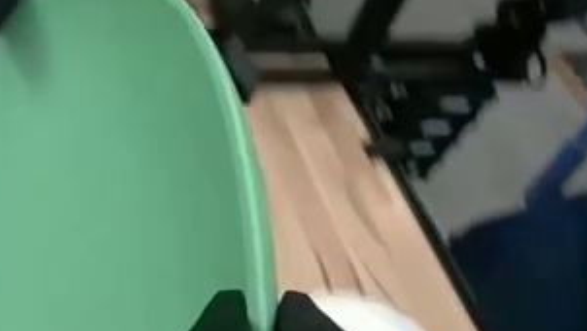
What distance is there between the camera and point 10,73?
0.181 meters

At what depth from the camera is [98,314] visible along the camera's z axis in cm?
14.6

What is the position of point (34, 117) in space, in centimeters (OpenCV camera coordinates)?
(-7.5, -1.4, 17.4)

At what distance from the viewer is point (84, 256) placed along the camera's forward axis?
154 millimetres

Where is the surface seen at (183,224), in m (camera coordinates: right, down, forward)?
(-0.024, 0.013, 0.136)

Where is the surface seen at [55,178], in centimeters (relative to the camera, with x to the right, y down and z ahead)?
(-6.6, 0.3, 16.6)

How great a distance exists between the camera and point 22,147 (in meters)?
0.174

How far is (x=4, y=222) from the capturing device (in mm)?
170

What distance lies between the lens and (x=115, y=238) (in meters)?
0.150

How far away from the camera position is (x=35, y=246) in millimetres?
163

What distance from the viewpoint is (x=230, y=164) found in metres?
0.122

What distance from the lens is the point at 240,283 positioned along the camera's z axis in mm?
114
